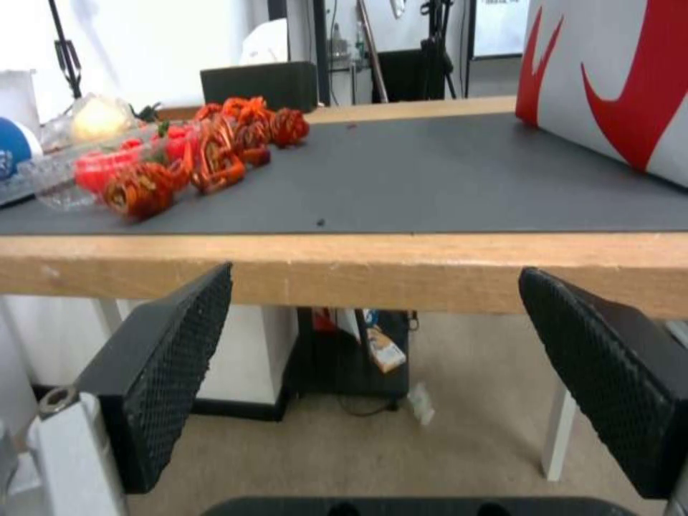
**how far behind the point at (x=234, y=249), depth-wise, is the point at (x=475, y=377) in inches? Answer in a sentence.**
Compared with the point at (x=234, y=249), the point at (x=475, y=377) is farther from the lens by 41 inches.

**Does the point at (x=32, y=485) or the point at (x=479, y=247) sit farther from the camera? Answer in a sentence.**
Of the pair the point at (x=32, y=485) and the point at (x=479, y=247), the one farther out is the point at (x=479, y=247).

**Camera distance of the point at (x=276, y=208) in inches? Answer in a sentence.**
In camera coordinates, the point at (x=276, y=208) has a depth of 10 inches.

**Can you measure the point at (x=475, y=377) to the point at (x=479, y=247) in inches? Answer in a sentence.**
Measured point to point, the point at (x=475, y=377) and the point at (x=479, y=247) are 46 inches apart.

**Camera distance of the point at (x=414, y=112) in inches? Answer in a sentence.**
From where the picture was taken, the point at (x=414, y=112) is about 24 inches away.

